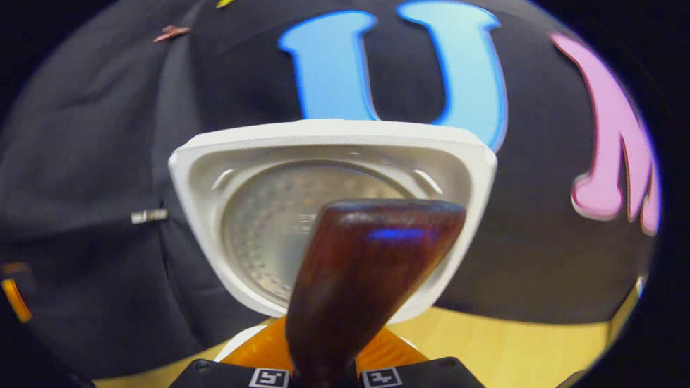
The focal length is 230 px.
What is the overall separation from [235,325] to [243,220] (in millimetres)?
600

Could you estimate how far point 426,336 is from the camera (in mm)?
364

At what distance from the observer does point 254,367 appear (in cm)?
5.9

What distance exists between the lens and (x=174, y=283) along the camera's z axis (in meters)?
0.48

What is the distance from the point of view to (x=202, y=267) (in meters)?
0.50

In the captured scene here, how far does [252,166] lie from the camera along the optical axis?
0.475ft

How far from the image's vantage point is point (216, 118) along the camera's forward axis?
18.26 inches

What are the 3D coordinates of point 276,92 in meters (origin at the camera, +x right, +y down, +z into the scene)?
(-0.114, -0.206, 0.349)

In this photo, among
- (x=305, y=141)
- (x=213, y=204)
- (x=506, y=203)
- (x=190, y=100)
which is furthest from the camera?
(x=190, y=100)

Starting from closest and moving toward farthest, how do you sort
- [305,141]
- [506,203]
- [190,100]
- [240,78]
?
1. [305,141]
2. [506,203]
3. [240,78]
4. [190,100]

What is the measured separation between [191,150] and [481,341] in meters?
0.59

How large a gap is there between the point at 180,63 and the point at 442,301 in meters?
1.00

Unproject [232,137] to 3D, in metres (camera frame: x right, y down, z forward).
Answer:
(-0.074, -0.044, 0.134)

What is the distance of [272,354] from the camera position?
75 mm

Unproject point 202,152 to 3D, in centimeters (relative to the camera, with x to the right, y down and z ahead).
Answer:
(-9.7, -3.5, 13.2)

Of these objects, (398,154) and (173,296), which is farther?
(173,296)

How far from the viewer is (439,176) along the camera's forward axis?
144 mm

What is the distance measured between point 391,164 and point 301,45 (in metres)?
0.30

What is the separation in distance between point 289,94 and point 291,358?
387 mm

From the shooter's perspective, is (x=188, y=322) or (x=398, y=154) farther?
(x=188, y=322)

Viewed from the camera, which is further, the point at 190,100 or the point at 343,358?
the point at 190,100

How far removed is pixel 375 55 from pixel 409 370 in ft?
1.12

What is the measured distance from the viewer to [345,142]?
126 mm
